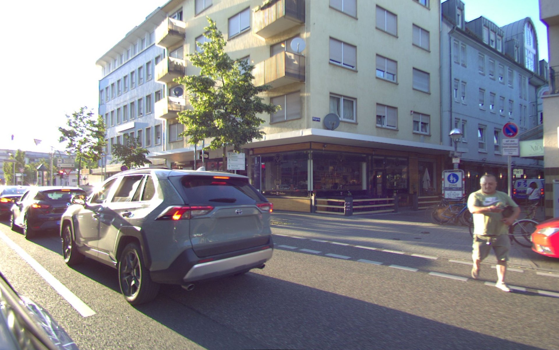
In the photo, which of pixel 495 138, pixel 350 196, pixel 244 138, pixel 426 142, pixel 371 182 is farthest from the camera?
pixel 495 138

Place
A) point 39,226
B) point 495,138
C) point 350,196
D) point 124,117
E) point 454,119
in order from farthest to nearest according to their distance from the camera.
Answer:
point 124,117 > point 495,138 > point 454,119 > point 350,196 > point 39,226

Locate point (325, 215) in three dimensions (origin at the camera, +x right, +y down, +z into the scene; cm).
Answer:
(248, 197, 1428)

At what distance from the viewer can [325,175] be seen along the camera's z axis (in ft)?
73.1

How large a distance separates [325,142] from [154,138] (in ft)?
57.9

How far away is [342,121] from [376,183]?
5.03 m

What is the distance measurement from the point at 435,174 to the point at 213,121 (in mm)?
17825

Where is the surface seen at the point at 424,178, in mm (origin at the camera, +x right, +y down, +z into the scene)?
(9420, 277, 18394)

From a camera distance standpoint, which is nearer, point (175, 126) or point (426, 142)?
point (426, 142)

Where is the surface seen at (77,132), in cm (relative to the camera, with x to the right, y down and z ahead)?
(-1805, -370, 2648)

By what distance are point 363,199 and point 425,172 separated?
7919mm

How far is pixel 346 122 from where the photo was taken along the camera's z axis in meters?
16.6

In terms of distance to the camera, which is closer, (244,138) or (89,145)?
(244,138)

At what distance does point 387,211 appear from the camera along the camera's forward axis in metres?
15.2

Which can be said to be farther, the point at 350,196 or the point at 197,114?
the point at 350,196

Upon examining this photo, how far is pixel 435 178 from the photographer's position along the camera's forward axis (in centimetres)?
2233

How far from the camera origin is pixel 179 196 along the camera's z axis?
10.5 feet

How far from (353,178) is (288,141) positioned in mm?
10583

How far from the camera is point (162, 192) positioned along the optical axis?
3.39 meters

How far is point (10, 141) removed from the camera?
2720 centimetres

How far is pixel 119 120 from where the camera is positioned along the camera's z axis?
32791 millimetres

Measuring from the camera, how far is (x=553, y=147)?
29.7 ft

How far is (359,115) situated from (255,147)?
6426 mm
